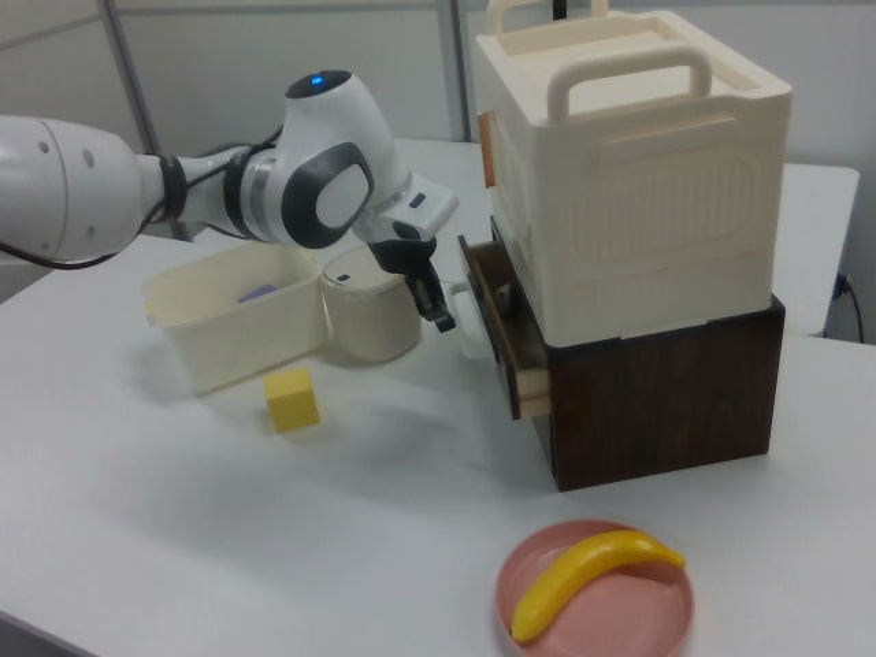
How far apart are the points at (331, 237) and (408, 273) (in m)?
0.150
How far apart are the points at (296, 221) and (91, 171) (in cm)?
21.3
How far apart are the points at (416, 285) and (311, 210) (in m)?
0.207
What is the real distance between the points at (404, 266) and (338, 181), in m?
0.170
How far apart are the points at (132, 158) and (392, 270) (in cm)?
35.7
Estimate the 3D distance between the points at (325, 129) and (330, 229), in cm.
9.5
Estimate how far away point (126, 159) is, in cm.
63.7
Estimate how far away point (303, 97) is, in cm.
79.6
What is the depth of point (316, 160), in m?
0.788
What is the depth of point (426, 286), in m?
0.953
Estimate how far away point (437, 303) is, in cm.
94.5
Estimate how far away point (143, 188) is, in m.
0.653
